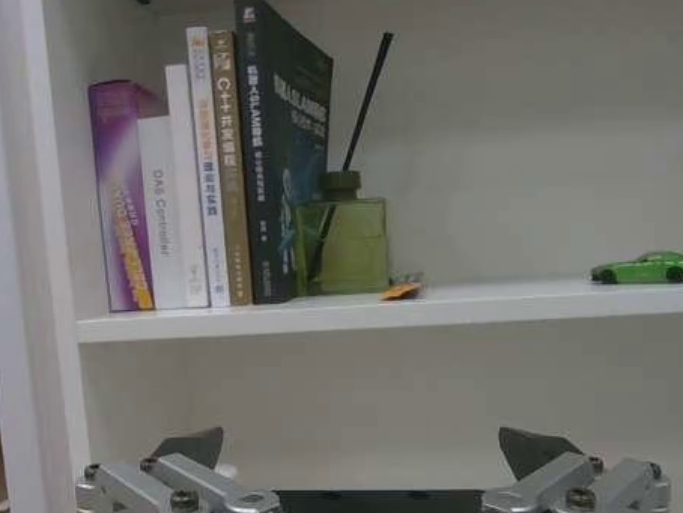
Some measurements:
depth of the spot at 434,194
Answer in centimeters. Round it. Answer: 68 cm or so.
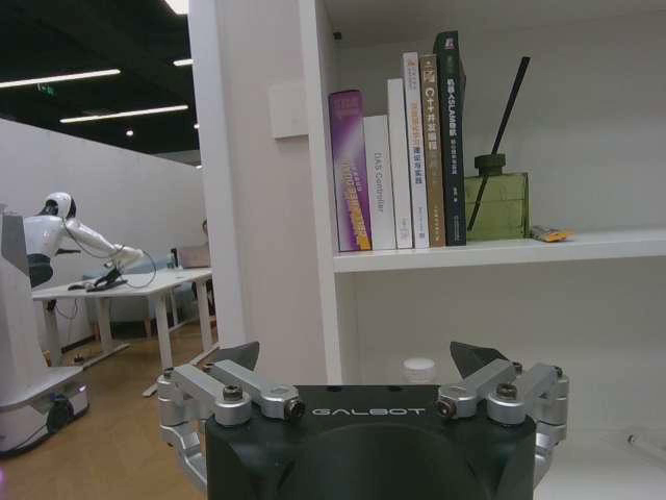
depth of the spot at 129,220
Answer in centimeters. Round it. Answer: 436 cm or so.
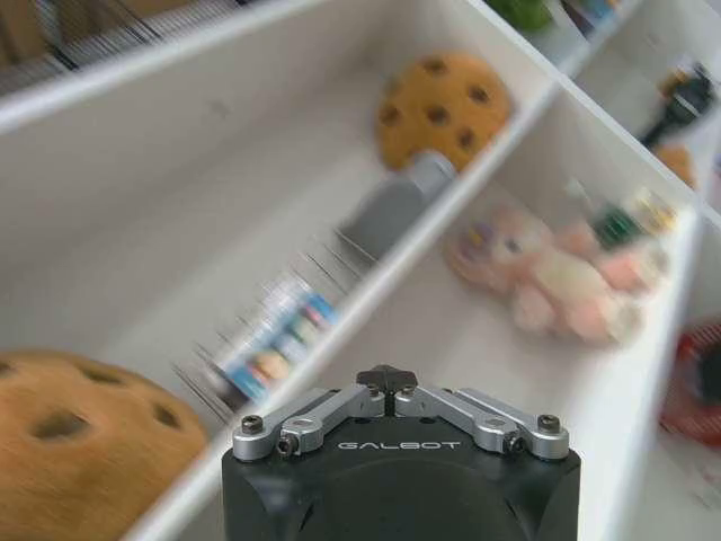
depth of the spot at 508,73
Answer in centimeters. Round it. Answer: 67 cm or so.
